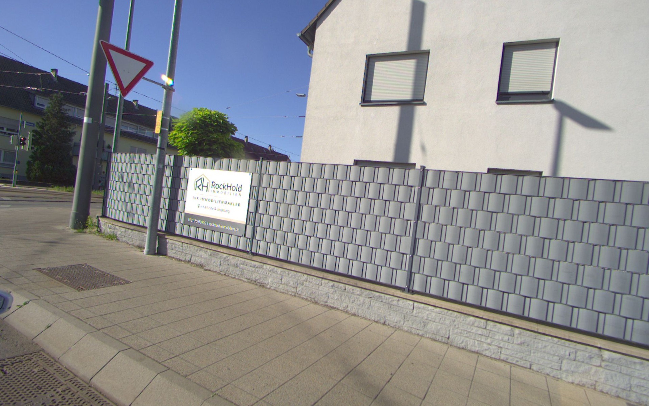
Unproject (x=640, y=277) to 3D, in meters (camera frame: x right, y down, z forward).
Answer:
(2.84, 0.57, 3.01)

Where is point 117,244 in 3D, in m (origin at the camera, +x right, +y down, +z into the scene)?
(-4.27, 0.64, 6.85)

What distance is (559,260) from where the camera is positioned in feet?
10.9

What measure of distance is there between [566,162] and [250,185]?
22.7ft

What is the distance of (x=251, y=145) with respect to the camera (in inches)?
2672

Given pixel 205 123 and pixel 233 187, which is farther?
pixel 205 123

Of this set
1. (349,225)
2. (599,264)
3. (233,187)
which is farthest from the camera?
(233,187)

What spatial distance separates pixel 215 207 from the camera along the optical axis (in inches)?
224

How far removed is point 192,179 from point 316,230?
2742mm

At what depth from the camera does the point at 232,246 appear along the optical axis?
17.8 feet

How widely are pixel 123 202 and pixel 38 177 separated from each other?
101 ft

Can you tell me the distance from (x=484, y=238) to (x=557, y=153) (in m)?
5.43

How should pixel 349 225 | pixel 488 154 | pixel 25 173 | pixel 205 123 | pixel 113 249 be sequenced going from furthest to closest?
1. pixel 25 173
2. pixel 205 123
3. pixel 488 154
4. pixel 113 249
5. pixel 349 225

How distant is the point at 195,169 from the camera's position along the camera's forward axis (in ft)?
19.4

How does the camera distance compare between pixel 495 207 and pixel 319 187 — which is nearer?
pixel 495 207

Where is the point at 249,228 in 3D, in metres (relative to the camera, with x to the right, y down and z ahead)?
(-1.21, 0.26, 5.28)

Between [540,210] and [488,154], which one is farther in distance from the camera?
[488,154]

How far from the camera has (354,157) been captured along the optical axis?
960cm

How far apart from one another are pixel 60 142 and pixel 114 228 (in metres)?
31.9

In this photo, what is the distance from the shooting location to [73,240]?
668 cm

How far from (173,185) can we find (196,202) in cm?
74

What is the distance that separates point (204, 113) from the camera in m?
8.70

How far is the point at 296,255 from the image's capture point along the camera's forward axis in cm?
481
